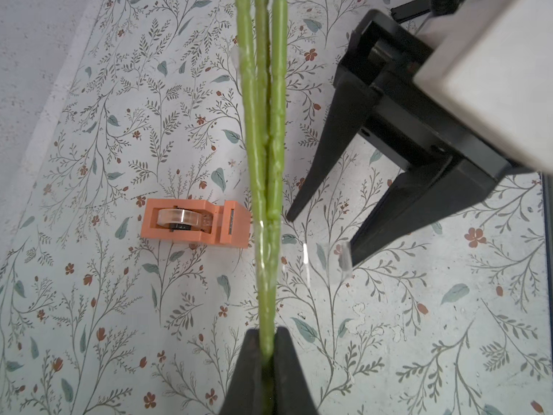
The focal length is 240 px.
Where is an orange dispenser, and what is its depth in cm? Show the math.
Pixel: (196, 221)
Endpoints: (194, 243), (198, 199)
Apparent size = sqrt((198 - 194)^2 + (243 - 199)^2) = 44 px
Real size ≈ 4.6 cm
Depth = focal length * real size / apparent size = 240 * 4.6 / 44 = 25.1 cm
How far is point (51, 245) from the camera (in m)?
0.383
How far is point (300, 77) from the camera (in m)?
0.339
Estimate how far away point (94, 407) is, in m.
0.306
